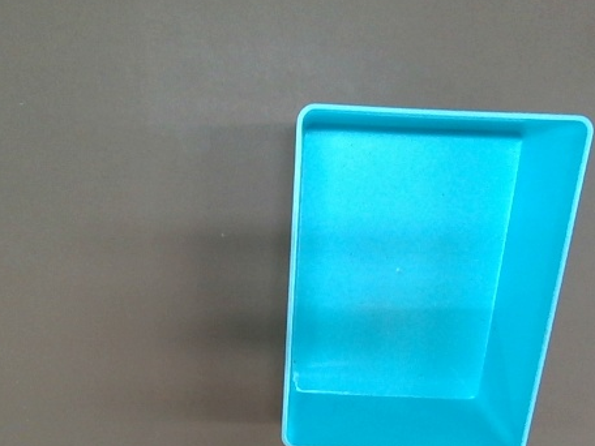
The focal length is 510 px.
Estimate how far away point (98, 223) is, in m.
0.533
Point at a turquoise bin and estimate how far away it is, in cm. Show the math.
Pixel: (433, 217)
Opposite edges: (290, 274), (559, 287)
Size in the image = √((559 - 290)² + (287 - 274)²) = 269 px
Real size ≈ 25.8 cm
Distance from the camera = focal length × real size / size in the image = 510 × 25.8 / 269 = 48.9 cm
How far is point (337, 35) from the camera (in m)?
0.477
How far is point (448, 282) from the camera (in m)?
0.547
